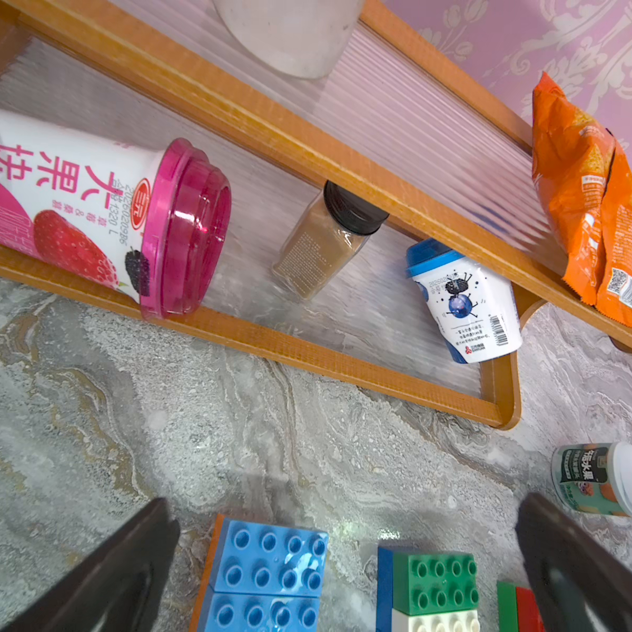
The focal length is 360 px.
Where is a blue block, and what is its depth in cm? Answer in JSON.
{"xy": [269, 560], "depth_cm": 20.3}
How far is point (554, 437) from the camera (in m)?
0.43
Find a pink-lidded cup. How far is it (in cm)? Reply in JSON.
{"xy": [111, 209], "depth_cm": 17.3}
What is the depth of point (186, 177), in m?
0.18
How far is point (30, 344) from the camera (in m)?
0.21
